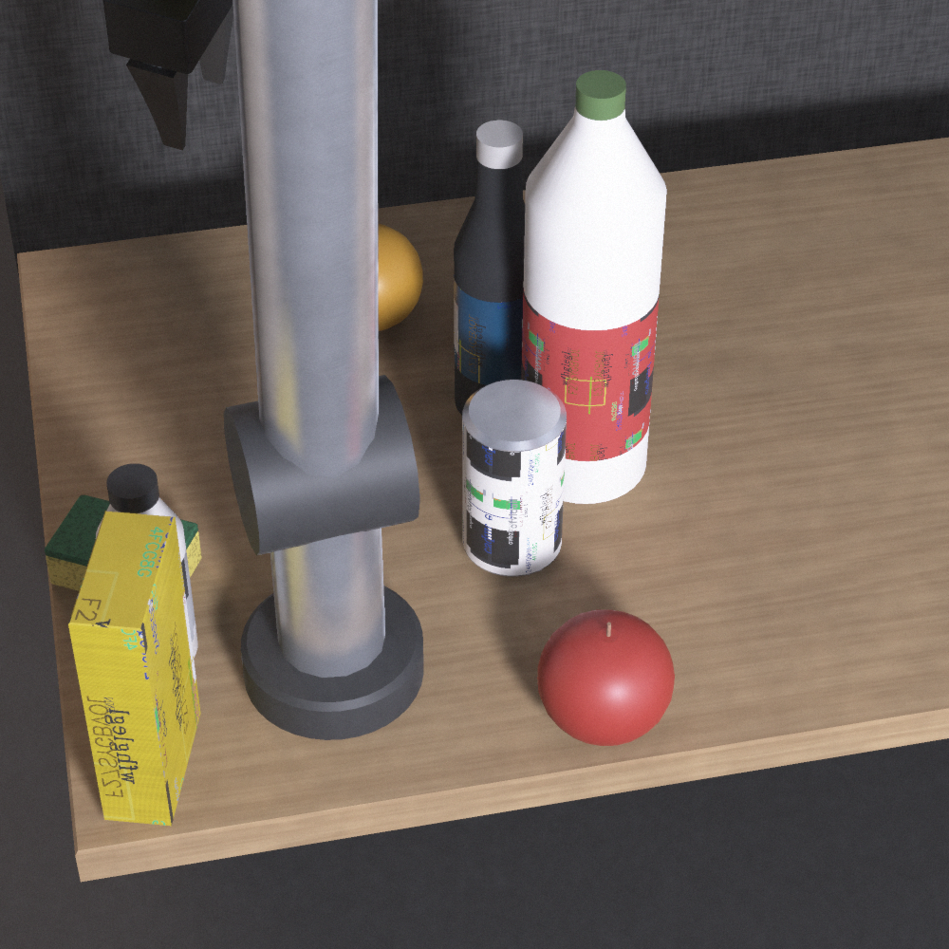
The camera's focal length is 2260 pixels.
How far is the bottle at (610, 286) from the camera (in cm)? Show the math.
Actual size ≈ 8.6 cm
Edge pixels: (524, 285), (659, 288)
Apparent size = √((659 - 524)² + (288 - 285)²) = 135 px
Depth = focal length · actual size / apparent size = 2260 · 8.6 / 135 = 144.0 cm
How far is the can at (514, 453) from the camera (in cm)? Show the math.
Actual size ≈ 13.2 cm
Edge pixels: (514, 380), (514, 575)
Apparent size = 575 - 380 = 195 px
Depth = focal length · actual size / apparent size = 2260 · 13.2 / 195 = 153.0 cm
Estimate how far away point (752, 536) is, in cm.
151.4
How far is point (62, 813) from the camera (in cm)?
219.9
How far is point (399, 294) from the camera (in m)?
1.623
